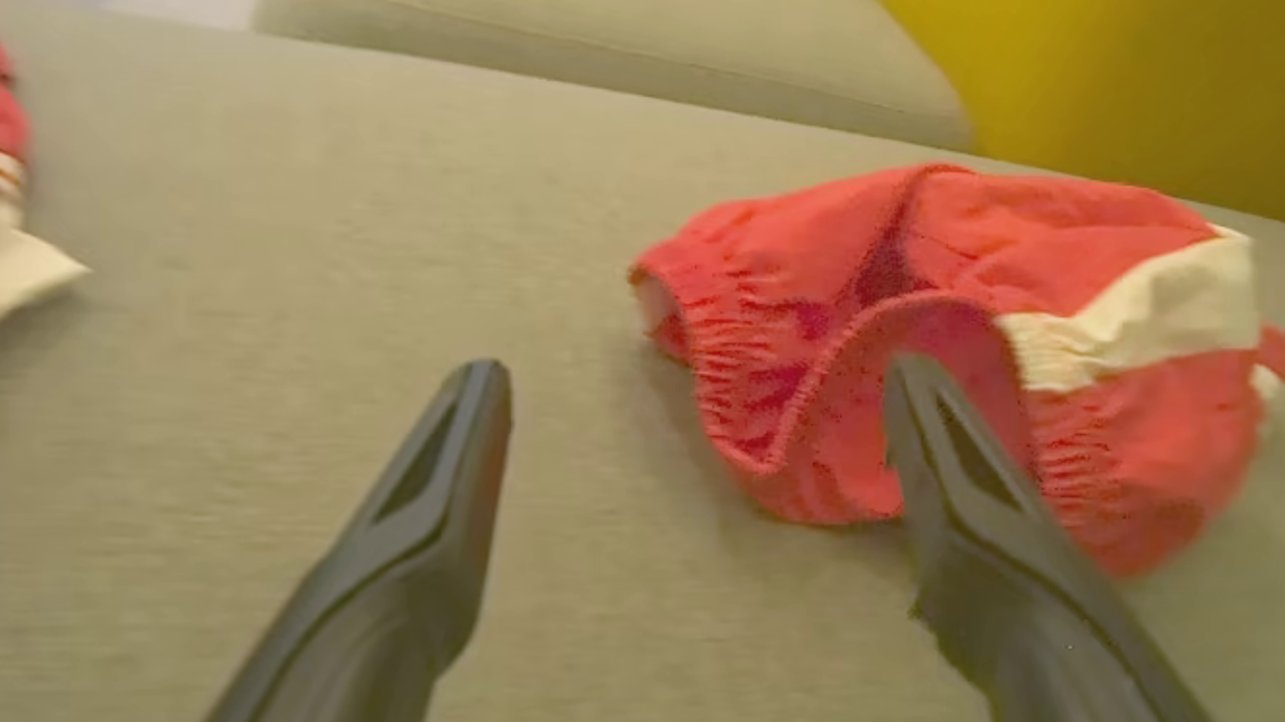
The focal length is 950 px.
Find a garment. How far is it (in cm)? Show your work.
Position in the image: (999, 264)
Edges: (639, 303), (1269, 402)
Size in the image = √((1269 - 639)² + (402 - 303)²) = 638 px
Actual size ≈ 19.2 cm
Distance from the camera = focal length · actual size / size in the image = 950 · 19.2 / 638 = 28.6 cm
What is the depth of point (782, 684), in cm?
22.7
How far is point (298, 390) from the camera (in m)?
0.25
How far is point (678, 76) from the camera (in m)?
0.71
